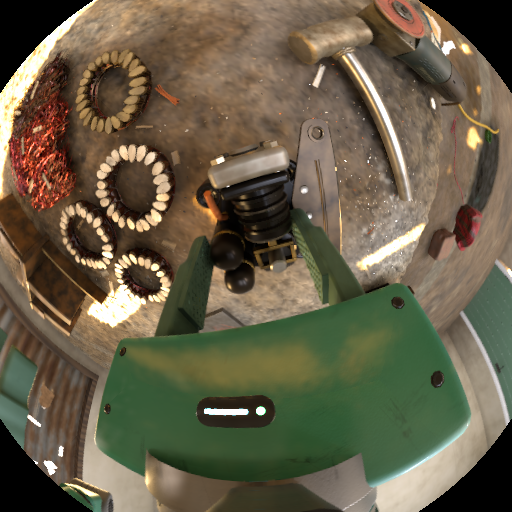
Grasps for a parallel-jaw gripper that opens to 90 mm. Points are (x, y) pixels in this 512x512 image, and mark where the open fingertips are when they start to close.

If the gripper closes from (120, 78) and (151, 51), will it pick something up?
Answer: Yes

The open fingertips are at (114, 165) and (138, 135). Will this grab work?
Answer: No

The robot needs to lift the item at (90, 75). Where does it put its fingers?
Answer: [[100, 136], [110, 104]]

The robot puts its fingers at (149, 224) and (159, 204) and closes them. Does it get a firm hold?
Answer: No

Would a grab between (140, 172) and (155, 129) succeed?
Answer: Yes

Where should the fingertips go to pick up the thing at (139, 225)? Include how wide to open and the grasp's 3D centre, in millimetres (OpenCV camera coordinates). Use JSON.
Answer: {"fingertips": [[120, 142], [130, 168]], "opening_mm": 42, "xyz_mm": [-172, -132, 170]}

